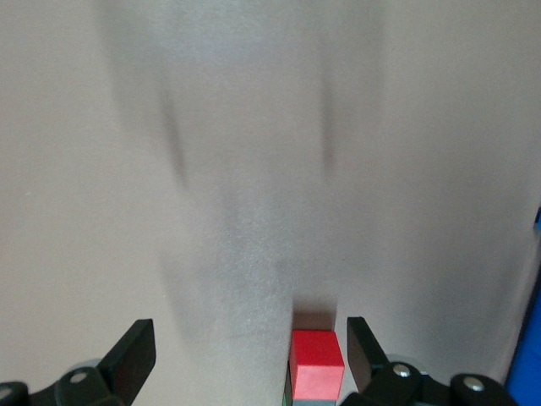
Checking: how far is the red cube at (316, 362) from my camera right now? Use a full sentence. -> The camera depth at the red cube at (316, 362) is 23.0 cm.
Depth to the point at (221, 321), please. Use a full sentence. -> The distance between the lens and the point at (221, 321) is 25.6 cm.
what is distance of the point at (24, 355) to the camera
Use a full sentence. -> Measured from the camera, the point at (24, 355) is 25.7 cm away.
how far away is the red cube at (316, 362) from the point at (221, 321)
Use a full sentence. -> The point at (221, 321) and the red cube at (316, 362) sit about 7.8 cm from each other.
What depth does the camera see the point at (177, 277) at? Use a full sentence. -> The range from the camera to the point at (177, 277) is 23.9 cm.
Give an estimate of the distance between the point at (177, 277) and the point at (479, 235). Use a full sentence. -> Measured in 3D, the distance from the point at (177, 277) to the point at (479, 235) is 22.5 cm.
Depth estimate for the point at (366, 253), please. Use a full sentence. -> Judging by eye, the point at (366, 253) is 24.0 cm from the camera.
